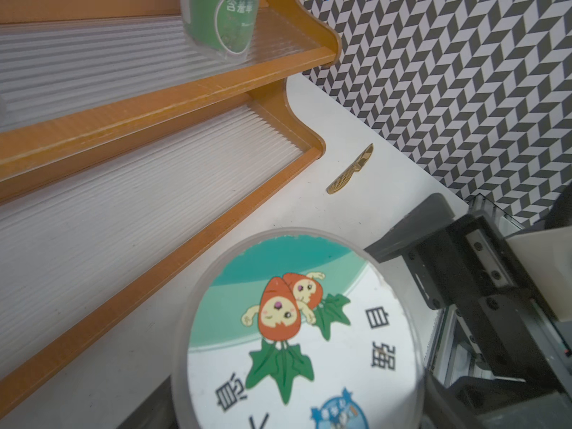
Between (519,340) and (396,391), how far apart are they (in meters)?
0.127

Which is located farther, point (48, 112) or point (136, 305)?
point (136, 305)

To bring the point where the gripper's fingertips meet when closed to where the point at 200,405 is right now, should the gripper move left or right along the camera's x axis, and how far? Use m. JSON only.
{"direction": "left", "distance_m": 0.022}

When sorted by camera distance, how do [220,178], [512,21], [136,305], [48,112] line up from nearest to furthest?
[48,112]
[136,305]
[220,178]
[512,21]

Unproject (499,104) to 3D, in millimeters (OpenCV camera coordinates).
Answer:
(429, -207, 499)

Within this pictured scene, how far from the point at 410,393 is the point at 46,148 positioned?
0.195 metres

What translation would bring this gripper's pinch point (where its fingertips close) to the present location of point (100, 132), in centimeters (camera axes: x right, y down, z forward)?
(-11.2, -10.2, 5.6)

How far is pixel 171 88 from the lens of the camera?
0.189 m

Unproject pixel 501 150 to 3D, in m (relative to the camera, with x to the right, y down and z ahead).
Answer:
(0.464, -0.129, 0.529)

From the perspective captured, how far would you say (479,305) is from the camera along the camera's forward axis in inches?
6.27

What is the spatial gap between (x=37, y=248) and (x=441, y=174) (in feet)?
2.488

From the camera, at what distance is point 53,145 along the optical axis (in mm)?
133

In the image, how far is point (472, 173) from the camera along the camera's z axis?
1.896ft

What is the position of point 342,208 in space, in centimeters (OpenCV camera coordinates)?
(9.8, -0.7, 41.4)

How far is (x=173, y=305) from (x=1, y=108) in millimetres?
190

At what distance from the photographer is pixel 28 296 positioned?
0.215 m

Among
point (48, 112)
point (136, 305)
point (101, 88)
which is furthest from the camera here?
point (136, 305)

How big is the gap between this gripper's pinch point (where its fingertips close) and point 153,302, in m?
0.209

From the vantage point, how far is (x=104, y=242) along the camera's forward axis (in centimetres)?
26.0

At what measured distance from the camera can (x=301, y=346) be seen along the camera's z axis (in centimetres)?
7.2

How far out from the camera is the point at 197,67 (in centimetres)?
22.6

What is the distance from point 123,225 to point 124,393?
16.1 centimetres

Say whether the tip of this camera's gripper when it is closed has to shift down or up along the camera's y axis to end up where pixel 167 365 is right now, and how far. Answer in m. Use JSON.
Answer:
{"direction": "down", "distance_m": 0.080}

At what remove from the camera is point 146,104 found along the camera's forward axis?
17.1 centimetres

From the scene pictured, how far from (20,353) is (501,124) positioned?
0.790m

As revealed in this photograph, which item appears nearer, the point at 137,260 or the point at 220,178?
the point at 137,260

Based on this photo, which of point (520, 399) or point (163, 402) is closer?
point (163, 402)
